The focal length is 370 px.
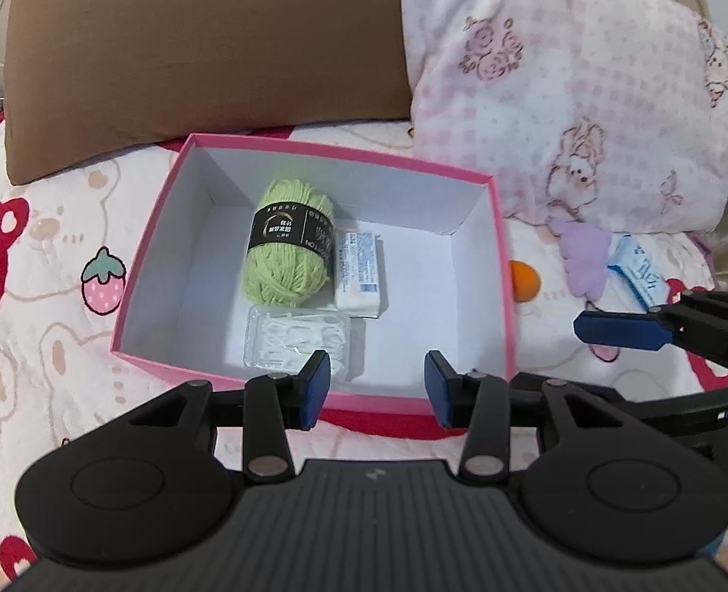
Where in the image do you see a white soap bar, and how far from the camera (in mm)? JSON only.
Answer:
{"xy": [360, 275], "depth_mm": 353}

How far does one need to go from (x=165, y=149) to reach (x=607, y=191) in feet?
1.93

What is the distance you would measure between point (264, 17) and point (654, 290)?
61.4cm

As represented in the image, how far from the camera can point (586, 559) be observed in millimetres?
36

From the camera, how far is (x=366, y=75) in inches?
14.61

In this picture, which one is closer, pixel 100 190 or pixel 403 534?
pixel 403 534

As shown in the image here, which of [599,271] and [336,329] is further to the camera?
[599,271]

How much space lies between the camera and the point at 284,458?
6.6cm

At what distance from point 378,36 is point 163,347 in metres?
0.38

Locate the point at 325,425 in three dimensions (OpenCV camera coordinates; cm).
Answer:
(-3.4, 11.3, 30.9)

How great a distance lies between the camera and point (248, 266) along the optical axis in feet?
1.01

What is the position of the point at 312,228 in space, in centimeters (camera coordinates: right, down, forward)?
(-4.4, -5.8, 31.2)

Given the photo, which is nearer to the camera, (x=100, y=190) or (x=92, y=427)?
(x=92, y=427)

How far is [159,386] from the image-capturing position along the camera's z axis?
29.3cm

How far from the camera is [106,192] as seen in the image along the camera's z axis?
35.9cm

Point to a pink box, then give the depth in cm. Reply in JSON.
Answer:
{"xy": [137, 285], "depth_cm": 24.1}

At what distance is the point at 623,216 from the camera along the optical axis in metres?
0.44

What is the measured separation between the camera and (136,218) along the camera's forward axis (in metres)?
0.36

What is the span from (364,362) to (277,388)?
0.798ft
